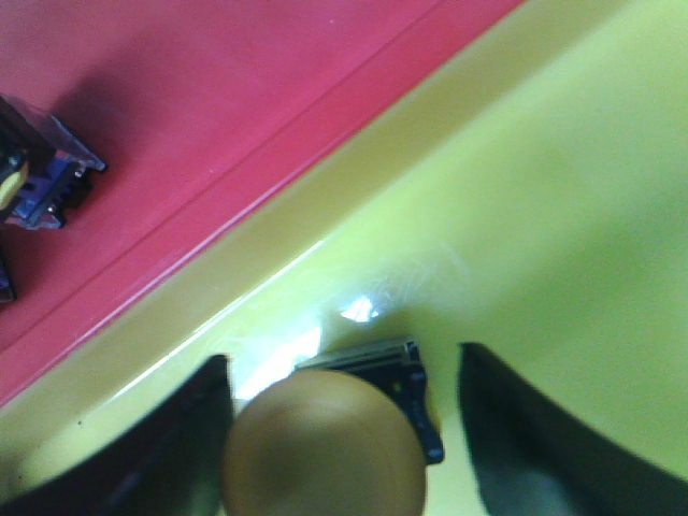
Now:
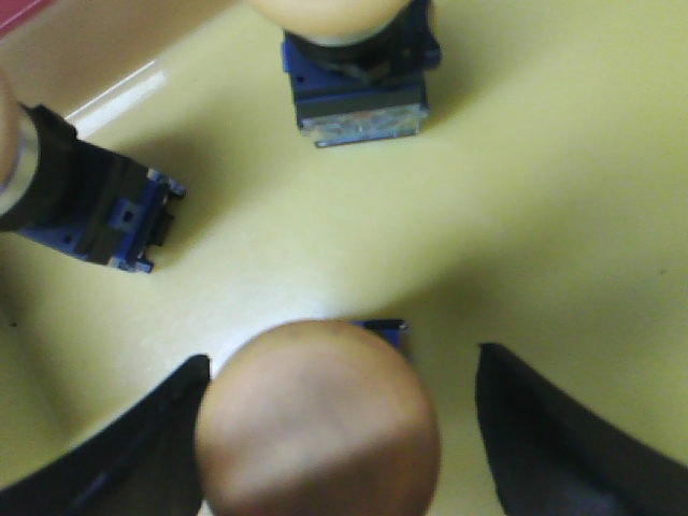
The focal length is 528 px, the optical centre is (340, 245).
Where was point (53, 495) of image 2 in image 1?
on the gripper
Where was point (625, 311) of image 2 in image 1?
out of view
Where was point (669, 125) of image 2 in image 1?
[685, 433]
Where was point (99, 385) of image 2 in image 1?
out of view
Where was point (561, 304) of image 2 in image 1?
out of view
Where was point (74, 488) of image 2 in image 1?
on the gripper
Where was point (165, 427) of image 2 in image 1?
on the gripper
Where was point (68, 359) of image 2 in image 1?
out of view
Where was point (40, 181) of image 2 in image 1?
out of view
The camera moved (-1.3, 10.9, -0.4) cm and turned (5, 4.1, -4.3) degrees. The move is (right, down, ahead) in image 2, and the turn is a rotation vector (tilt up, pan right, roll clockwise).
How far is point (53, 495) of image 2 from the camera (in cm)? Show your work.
Match in image 1: it moves with the camera, so can't triangulate
Depth by eye ≈ 6.6 cm
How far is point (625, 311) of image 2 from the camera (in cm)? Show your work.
Match in image 1: out of view, so can't triangulate
Depth by eye ≈ 15.0 cm
